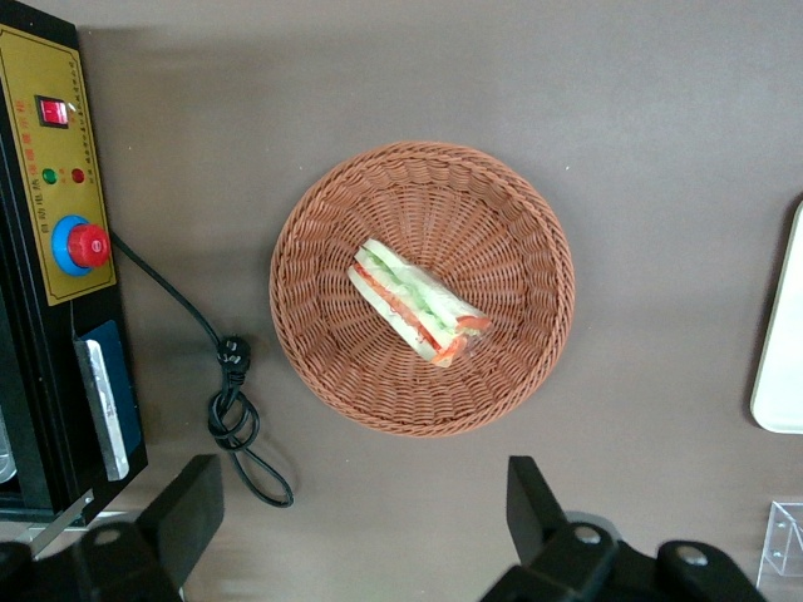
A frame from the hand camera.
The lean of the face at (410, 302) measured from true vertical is 44 deg.
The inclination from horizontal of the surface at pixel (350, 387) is 57 deg.
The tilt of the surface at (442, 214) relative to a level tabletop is 5 deg.
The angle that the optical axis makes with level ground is 75 deg.
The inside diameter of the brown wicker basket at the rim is 10.7 inches.
